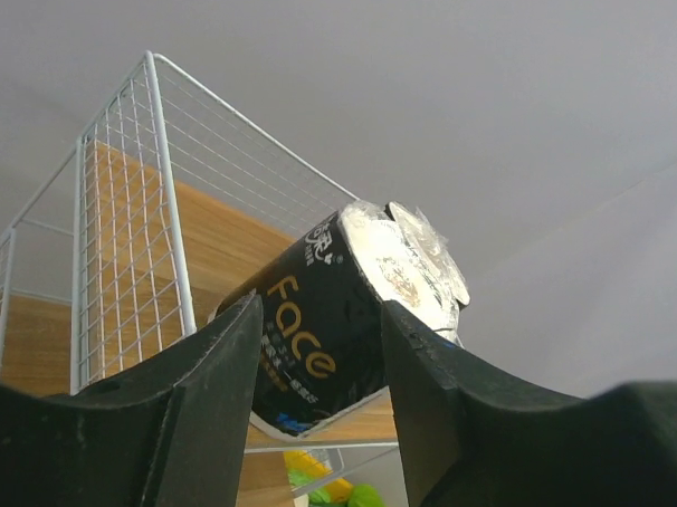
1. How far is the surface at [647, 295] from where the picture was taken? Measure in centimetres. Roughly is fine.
70 centimetres.
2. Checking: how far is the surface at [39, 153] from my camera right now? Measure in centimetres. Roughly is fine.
36 centimetres.
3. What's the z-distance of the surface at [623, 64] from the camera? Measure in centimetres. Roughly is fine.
52 centimetres.
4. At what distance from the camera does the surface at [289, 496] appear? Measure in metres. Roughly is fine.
0.44 metres.
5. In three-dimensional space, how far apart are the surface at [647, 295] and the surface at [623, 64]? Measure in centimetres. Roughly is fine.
38 centimetres.
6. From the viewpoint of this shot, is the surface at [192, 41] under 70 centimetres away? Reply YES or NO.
YES.
